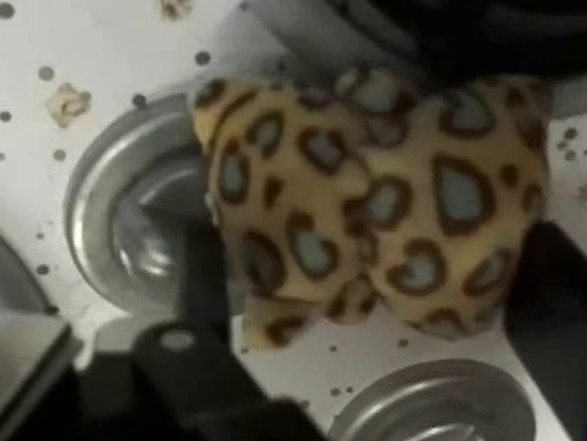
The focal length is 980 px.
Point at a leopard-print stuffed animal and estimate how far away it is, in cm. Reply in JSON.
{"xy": [376, 179], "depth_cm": 15.2}
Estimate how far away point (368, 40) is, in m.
0.18
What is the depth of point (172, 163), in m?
0.18
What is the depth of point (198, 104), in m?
0.17
